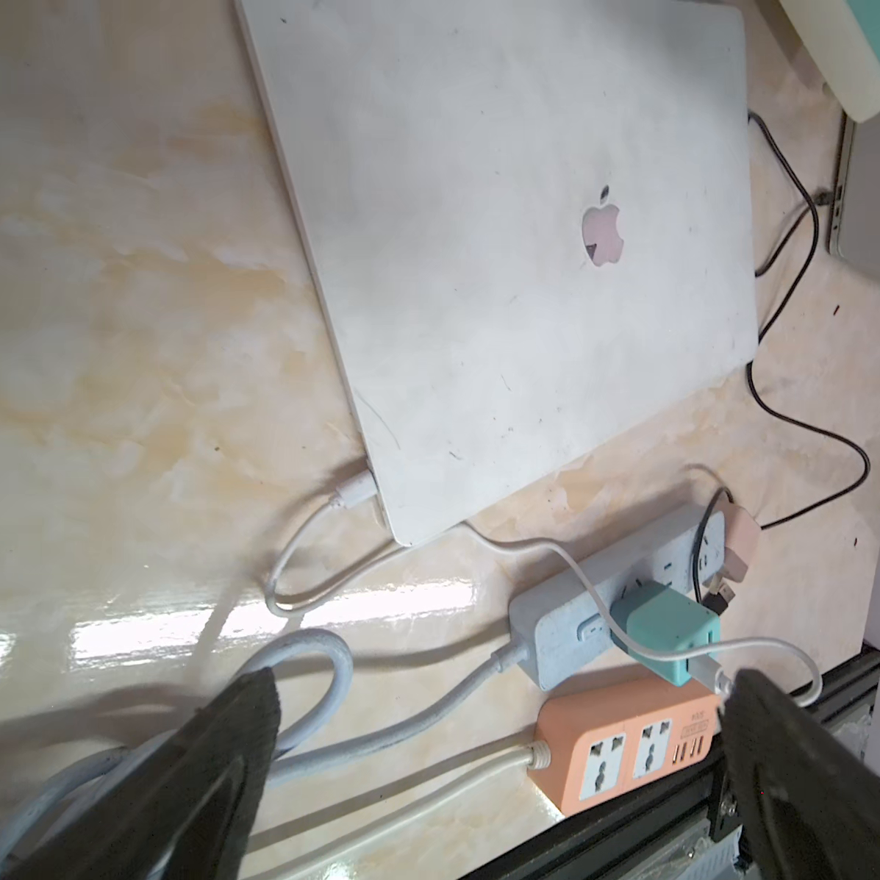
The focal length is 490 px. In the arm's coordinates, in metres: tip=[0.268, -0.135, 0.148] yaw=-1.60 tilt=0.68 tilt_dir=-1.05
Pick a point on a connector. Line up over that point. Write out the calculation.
Connector: pixel (356, 490)
Going straight down, the gripper lands at: (312, 524)
Offset right in the image ≈ 0.018 m
Offset up in the image ≈ 0.012 m
Image right, in the arm's axes = (cos(yaw), sin(yaw)) = (cos(-1.60), sin(-1.60)) = (-0.029, -1.000)
Image up, in the arm's axes = (-sin(yaw), cos(yaw)) = (1.000, -0.029)
Move = offset right × image right + offset up × image up = 0.018 × (-0.029, -1.000) + 0.012 × (1.000, -0.029) = (0.011, -0.018) m
Target = tip + move = (0.268, -0.135) + (0.011, -0.018) = (0.279, -0.153) m
Distance to move = √(0.011² + (-0.018)²) = 0.021 m
Lined up to begin with (within 0.02 m)? 0.021 ≥ 0.02, so no
